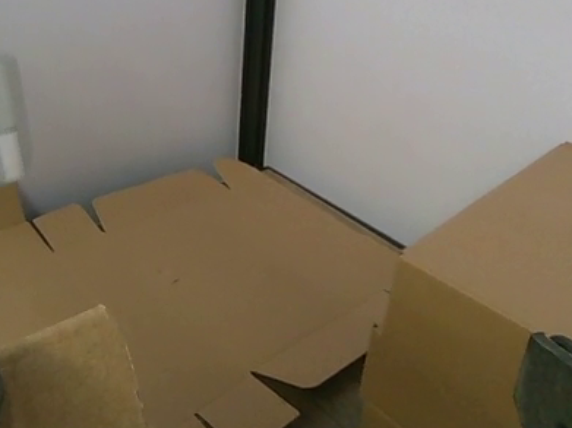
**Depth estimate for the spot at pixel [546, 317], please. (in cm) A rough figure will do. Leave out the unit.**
30

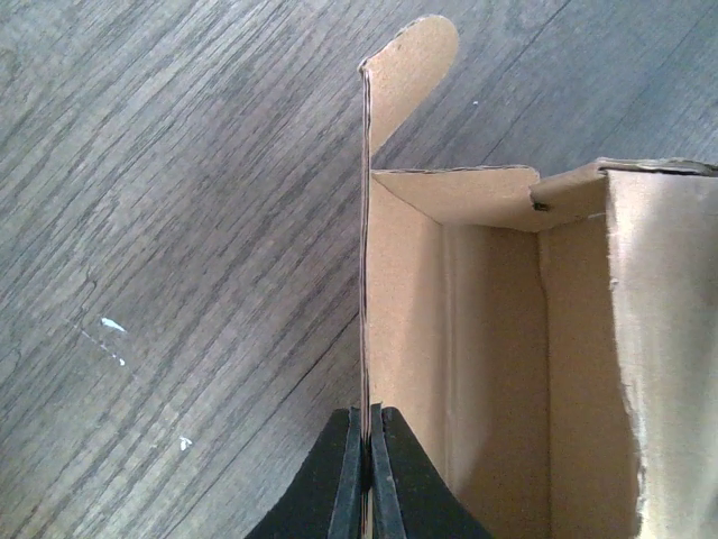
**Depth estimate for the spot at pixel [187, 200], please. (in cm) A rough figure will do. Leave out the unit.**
21

